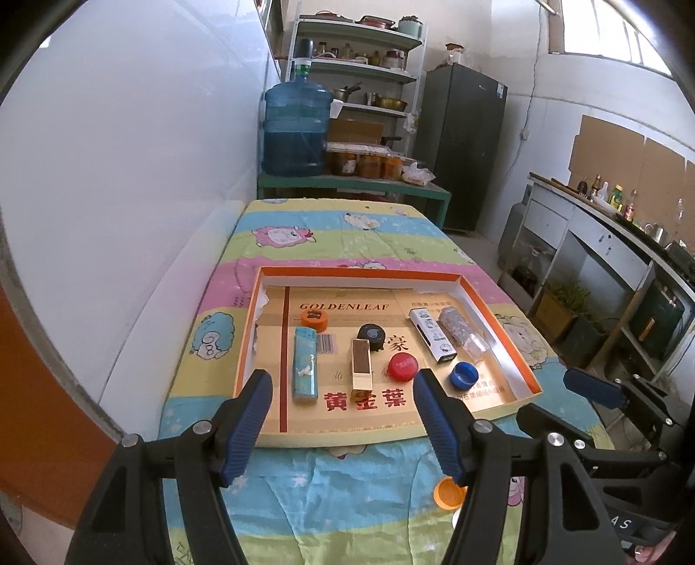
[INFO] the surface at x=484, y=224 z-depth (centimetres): 217
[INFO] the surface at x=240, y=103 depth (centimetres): 45
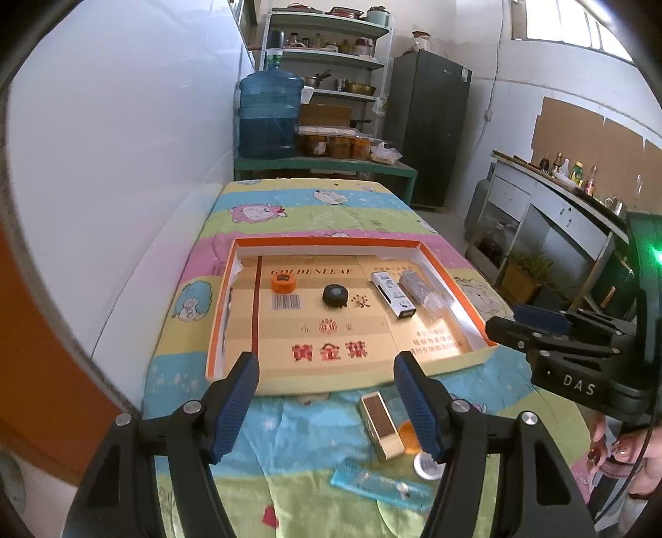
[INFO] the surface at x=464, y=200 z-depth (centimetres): 202
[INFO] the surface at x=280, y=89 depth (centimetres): 75
